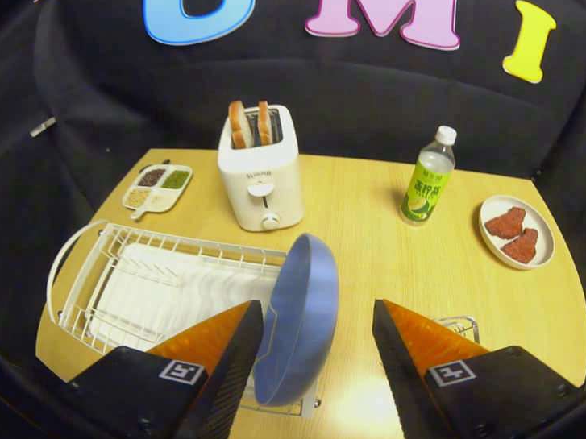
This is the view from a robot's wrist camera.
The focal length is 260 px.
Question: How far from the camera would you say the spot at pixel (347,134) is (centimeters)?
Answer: 62.2 cm.

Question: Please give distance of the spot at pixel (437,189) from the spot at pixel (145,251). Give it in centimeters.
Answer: 51.2 cm.

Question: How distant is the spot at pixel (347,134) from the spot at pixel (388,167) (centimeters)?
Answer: 15.1 cm.

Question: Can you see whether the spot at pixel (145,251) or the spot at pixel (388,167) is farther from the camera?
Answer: The spot at pixel (388,167).

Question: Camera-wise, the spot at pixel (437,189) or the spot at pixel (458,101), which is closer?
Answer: The spot at pixel (437,189).

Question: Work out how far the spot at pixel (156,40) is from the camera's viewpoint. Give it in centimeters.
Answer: 41.7 cm.

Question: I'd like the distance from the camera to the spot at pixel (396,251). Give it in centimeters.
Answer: 41.5 cm.

